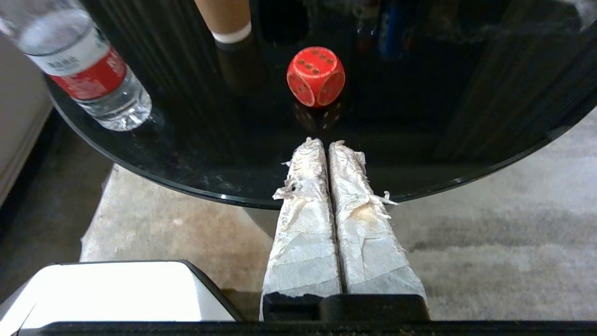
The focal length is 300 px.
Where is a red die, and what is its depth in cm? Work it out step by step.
Position in the image: (316, 76)
Edges: (300, 50), (331, 103)
Size in the image = sqrt((331 - 300)^2 + (103 - 50)^2) = 61 px
Physical size: about 6.7 cm
Depth = focal length * physical size / size in the image = 300 * 6.7 / 61 = 33.0 cm
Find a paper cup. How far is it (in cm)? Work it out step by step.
Position in the image: (226, 21)
Edges: (204, 21), (250, 21)
Size in the image = 250 - 204 = 46 px
Physical size: about 6.2 cm
Depth = focal length * physical size / size in the image = 300 * 6.2 / 46 = 40.4 cm
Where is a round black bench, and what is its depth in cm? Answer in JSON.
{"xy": [466, 140], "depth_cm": 31.8}
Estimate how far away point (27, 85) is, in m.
0.742
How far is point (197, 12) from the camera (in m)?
0.470
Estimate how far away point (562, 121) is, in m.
0.317
